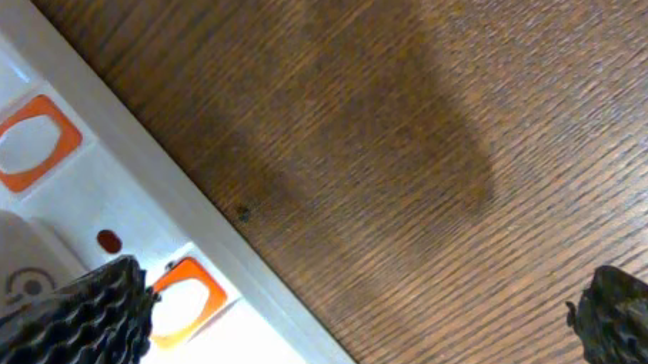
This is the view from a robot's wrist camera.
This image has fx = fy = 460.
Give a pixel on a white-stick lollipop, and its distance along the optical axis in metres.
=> I don't see the white-stick lollipop anywhere in the frame.
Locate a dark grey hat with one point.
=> This image doesn't seem to have a dark grey hat in it.
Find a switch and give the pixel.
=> (23, 140)
